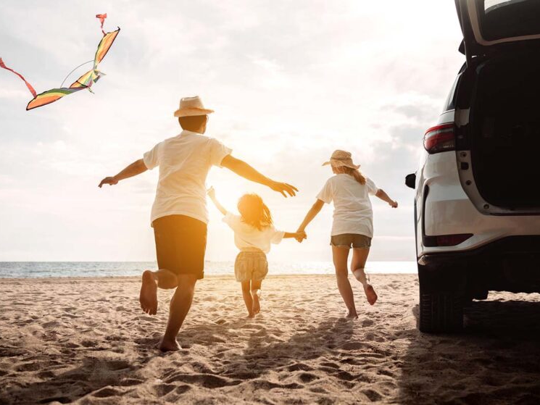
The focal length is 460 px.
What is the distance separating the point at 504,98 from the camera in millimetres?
3437

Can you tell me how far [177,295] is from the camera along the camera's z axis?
374 centimetres

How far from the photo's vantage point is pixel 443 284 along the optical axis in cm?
370

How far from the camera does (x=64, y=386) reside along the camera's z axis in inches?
114

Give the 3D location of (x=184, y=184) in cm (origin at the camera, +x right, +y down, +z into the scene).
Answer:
(-72, -15, 385)

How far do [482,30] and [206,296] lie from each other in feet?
22.2

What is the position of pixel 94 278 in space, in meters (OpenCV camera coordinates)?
(-6.91, 2.99, 18.03)

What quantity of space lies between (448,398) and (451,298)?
1541 mm

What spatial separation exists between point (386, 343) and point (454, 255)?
1.38m

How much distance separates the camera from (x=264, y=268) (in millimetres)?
5871

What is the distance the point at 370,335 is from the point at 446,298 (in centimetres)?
86

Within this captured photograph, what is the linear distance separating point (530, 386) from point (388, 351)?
119cm

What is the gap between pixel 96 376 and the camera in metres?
3.12

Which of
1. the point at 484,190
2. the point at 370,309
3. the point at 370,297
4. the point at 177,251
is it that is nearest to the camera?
the point at 484,190

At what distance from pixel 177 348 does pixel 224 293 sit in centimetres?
574

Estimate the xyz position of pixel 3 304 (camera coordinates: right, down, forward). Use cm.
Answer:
(-408, 157, 702)

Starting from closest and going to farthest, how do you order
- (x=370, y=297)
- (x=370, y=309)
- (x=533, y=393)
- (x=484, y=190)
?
(x=533, y=393) → (x=484, y=190) → (x=370, y=297) → (x=370, y=309)

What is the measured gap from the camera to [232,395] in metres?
2.68

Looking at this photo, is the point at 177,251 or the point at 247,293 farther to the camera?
the point at 247,293

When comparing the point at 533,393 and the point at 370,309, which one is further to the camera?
the point at 370,309

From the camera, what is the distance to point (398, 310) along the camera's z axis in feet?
20.6

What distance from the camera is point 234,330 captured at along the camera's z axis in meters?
4.87

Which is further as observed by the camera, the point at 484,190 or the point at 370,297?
the point at 370,297
